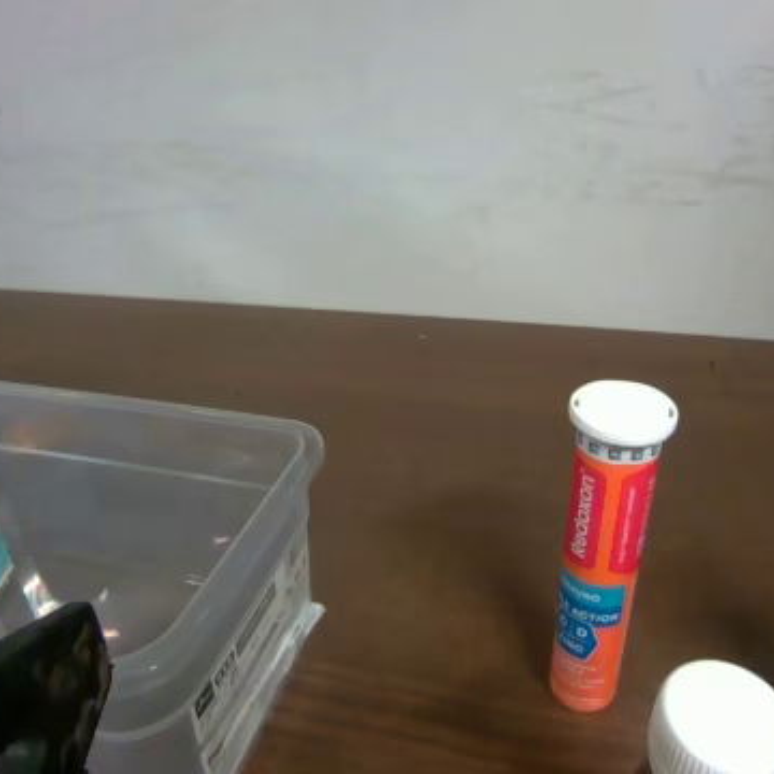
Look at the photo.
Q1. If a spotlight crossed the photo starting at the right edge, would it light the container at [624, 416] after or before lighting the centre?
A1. Before

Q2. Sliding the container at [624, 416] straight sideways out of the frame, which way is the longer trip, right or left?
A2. Left

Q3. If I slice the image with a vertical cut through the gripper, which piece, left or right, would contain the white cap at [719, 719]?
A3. Right

